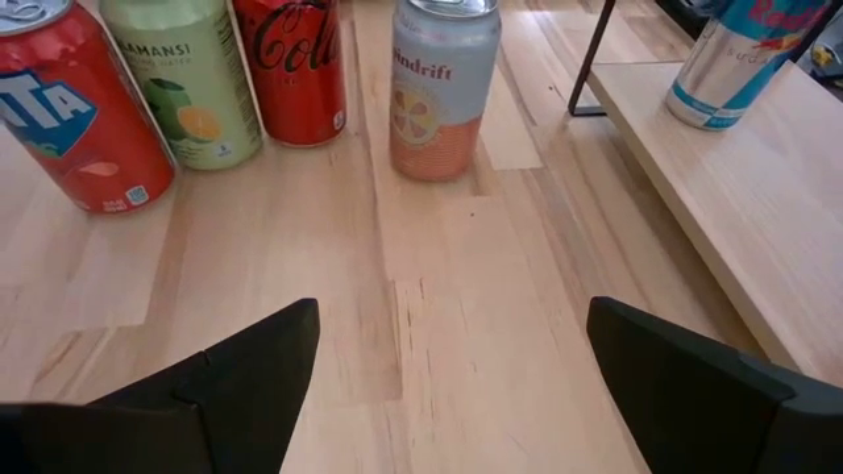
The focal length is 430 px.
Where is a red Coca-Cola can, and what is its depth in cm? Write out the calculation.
Location: (293, 69)
Endpoints: (251, 75), (341, 67)
Span in pixels = √((341 − 251)² + (75 − 67)²) = 90 px
Physical span ≈ 5.9 cm
Depth = focal length × physical span / span in pixels = 430 × 5.9 / 90 = 28.2 cm
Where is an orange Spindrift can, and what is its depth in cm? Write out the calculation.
Location: (445, 86)
Endpoints: (392, 88), (489, 91)
Span in pixels = √((489 − 392)² + (91 − 88)²) = 97 px
Physical span ≈ 6.2 cm
Depth = focal length × physical span / span in pixels = 430 × 6.2 / 97 = 27.5 cm
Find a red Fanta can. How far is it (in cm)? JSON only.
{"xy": [79, 112], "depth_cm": 22.0}
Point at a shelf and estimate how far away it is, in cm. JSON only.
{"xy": [751, 198], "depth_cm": 27.1}
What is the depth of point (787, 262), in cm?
24.1
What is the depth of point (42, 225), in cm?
27.3
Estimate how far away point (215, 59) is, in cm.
25.2
